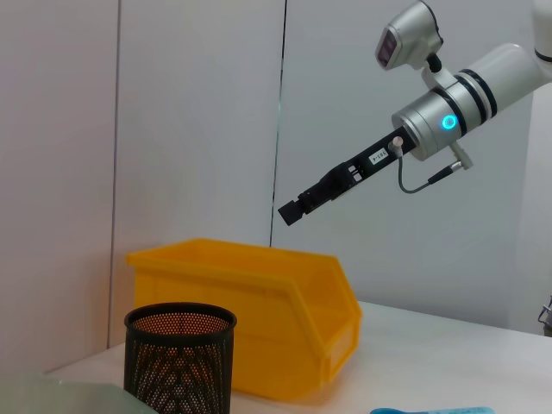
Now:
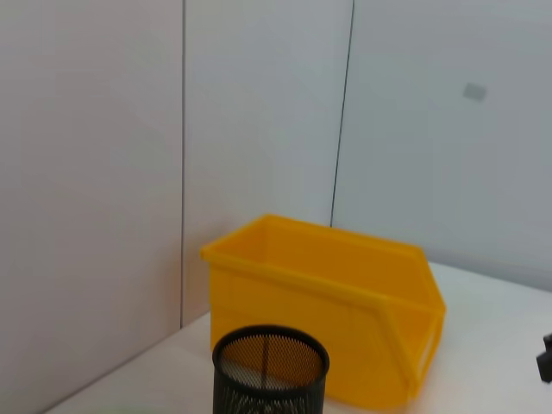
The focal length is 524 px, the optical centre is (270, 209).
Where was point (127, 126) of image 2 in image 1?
[59, 134]
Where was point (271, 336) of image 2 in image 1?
[186, 314]
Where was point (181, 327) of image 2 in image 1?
[108, 347]
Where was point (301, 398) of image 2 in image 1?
[208, 346]
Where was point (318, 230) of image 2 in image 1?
[244, 248]
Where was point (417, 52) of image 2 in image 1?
[338, 110]
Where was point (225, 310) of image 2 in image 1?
hidden
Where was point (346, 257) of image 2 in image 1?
[270, 271]
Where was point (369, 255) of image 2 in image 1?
[291, 267]
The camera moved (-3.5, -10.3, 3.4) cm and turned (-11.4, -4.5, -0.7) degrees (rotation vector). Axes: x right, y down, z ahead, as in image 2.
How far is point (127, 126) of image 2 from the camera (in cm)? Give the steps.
Match in image 1: (59, 134)
Lens distortion: small
With the camera's turn undone = (59, 134) rotated by (11.4, 4.5, 0.7) degrees = (98, 24)
Shift in y = 24 − 126 = -102 px
Pixels from centre = 24 − 209 = -185 px
Depth = (focal length × move down − pixels from centre × move ahead) / shift = (524 × (-10.3) − (-185) × 3.4) / (-102) = (-5397.2 − (-629)) / (-102) = -4768.2 / (-102) = 46.7 cm
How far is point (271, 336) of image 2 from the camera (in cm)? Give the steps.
Match in image 1: (186, 314)
Lens distortion: small
With the camera's turn undone = (186, 314) rotated by (11.4, 4.5, 0.7) degrees = (228, 207)
Shift in y = 207 − 336 = -129 px
Pixels from centre = 207 − 209 = -2 px
Depth = (focal length × move down − pixels from centre × move ahead) / shift = (524 × (-10.3) − (-2) × 3.4) / (-129) = (-5397.2 − (-6.8)) / (-129) = -5390.4 / (-129) = 41.8 cm
